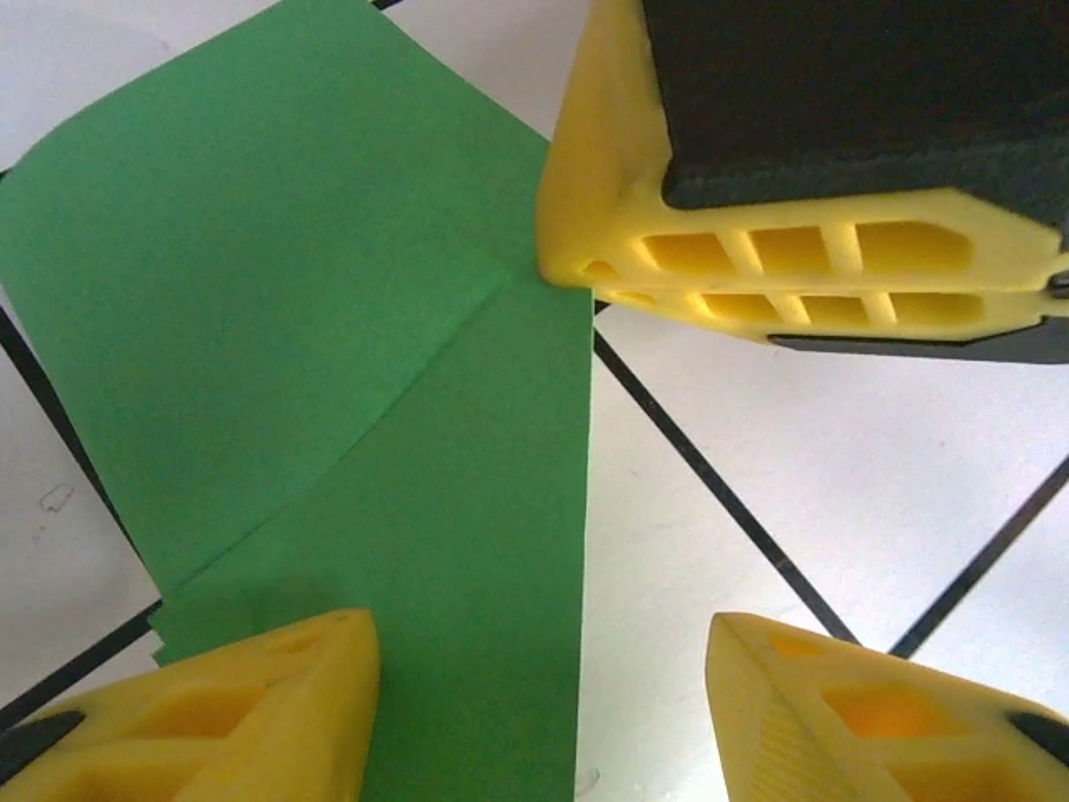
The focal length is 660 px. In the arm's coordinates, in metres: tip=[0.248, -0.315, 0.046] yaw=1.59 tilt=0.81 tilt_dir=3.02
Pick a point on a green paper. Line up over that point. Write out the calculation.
Green paper: pixel (318, 366)
Spot straight below the gripper: (525, 644)
Error right in the picture ≈ -0.041 m
Error up in the picture ≈ 0.053 m
Picture right, in the arm's axes = (cos(yaw), sin(yaw)) = (cos(1.59), sin(1.59)) = (-0.019, 1.000)
Picture up, in the arm's axes = (-sin(yaw), cos(yaw)) = (-1.000, -0.019)
Move = error right × picture right + error up × picture up = -0.041 × (-0.019, 1.000) + 0.053 × (-1.000, -0.019) = (-0.052, -0.042) m
New position = tip + move = (0.248, -0.315) + (-0.052, -0.042) = (0.196, -0.357) m
Distance to move = √((-0.052)² + (-0.042)²) = 0.067 m
Lined up to begin with (within 0.02 m)? 0.067 ≥ 0.02, so no
